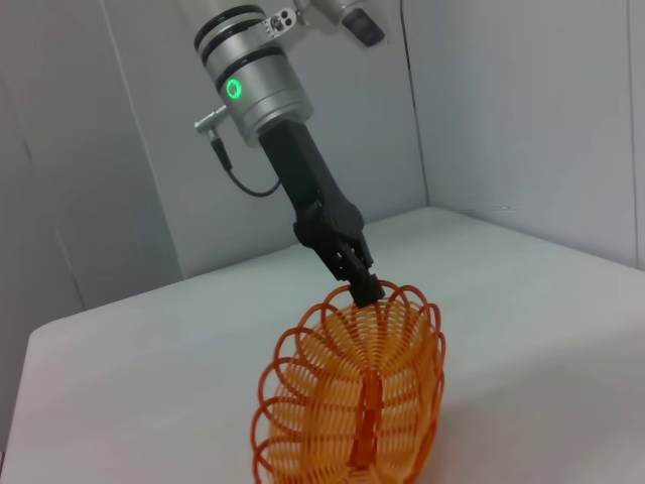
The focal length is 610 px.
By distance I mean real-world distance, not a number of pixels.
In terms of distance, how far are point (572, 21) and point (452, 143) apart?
0.941 feet

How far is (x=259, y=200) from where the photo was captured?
0.890 meters

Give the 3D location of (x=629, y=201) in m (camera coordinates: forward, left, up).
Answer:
(0.597, -0.291, 0.041)

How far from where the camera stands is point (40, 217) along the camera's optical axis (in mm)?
1169

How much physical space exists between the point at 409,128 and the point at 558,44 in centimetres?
33.6

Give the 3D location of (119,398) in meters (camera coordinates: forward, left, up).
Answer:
(0.570, 0.194, -0.144)

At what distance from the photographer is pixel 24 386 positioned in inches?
25.16

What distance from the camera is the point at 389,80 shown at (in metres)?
0.906

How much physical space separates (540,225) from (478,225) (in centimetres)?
11.1

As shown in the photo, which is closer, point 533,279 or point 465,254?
point 533,279

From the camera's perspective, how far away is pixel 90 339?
0.727 meters

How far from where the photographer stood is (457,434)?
1.389 feet

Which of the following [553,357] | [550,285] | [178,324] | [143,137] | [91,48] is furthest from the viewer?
[91,48]

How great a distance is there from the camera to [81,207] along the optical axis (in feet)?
3.879

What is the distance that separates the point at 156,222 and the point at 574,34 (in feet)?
2.876

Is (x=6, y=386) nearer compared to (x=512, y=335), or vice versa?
(x=512, y=335)

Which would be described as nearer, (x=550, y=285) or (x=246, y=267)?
(x=550, y=285)

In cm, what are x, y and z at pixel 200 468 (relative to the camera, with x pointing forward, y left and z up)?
(44.5, 9.3, -16.3)

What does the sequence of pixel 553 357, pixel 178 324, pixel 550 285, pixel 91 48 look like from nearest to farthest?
pixel 553 357 < pixel 550 285 < pixel 178 324 < pixel 91 48

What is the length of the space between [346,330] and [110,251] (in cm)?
90.9

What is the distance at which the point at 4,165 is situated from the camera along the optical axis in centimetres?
112.0

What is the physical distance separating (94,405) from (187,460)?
157 mm

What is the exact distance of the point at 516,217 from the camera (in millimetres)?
777
